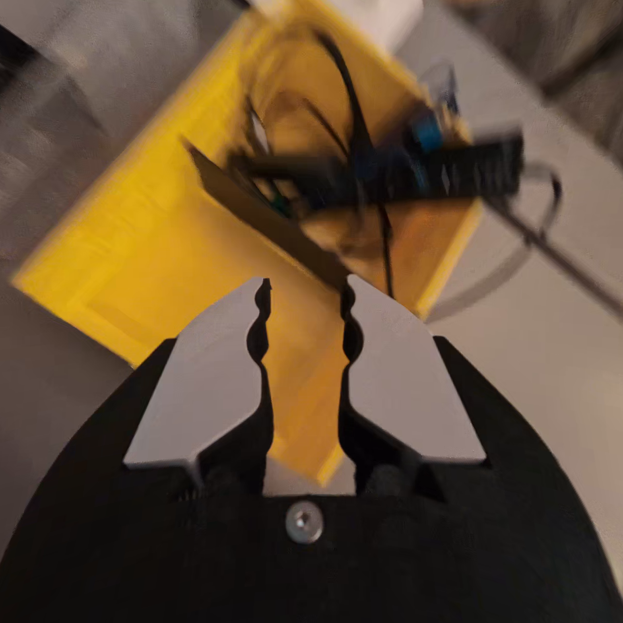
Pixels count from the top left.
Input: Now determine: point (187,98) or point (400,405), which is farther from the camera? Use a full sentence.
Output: Between point (187,98) and point (400,405), the greater distance from the camera belongs to point (187,98).
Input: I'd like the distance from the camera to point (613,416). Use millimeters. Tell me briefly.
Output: The camera is separated from point (613,416) by 401 mm.
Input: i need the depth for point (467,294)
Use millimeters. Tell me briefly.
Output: The camera depth at point (467,294) is 363 mm.
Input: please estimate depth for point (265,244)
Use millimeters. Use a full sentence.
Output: In this image, the depth of point (265,244) is roughly 312 mm.
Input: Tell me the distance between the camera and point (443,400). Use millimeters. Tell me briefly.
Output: The camera sees point (443,400) at a depth of 76 mm.
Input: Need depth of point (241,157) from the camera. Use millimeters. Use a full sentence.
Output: The distance from the camera to point (241,157) comes out to 276 mm.
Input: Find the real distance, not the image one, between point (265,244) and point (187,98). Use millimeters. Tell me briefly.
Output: Point (265,244) and point (187,98) sit about 137 mm from each other.
